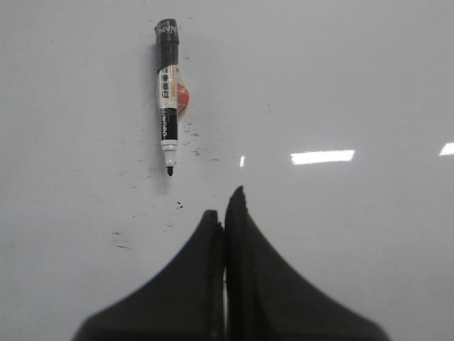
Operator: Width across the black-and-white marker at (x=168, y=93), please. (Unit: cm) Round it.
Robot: About 2 centimetres.
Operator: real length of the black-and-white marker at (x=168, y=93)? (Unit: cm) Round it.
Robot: close to 14 centimetres
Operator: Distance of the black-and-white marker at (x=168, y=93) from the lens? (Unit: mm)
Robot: About 305 millimetres from the camera.
